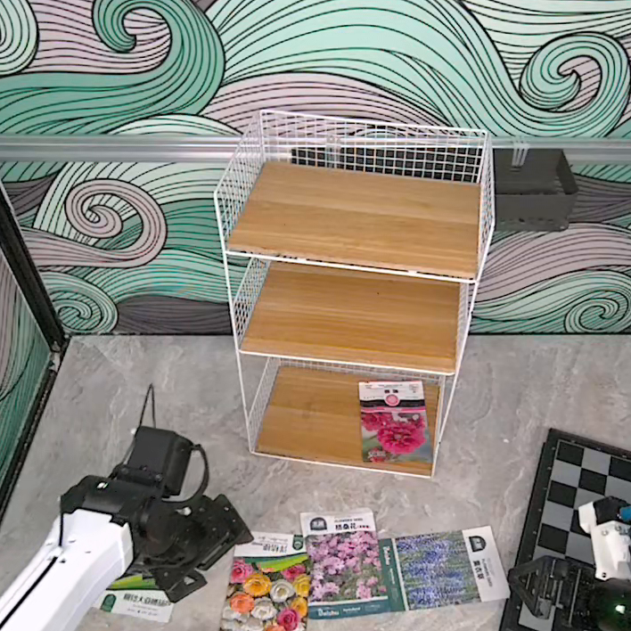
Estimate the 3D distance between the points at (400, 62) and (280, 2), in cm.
17.7
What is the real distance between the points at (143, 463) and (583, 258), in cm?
85.5
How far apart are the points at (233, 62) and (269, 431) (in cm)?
56.6
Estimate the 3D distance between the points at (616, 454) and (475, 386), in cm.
26.3
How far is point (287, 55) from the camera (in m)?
0.896
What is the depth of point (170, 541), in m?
0.687
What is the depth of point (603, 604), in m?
0.675
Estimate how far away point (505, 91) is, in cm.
92.4
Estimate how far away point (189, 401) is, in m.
1.134
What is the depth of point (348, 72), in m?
0.898
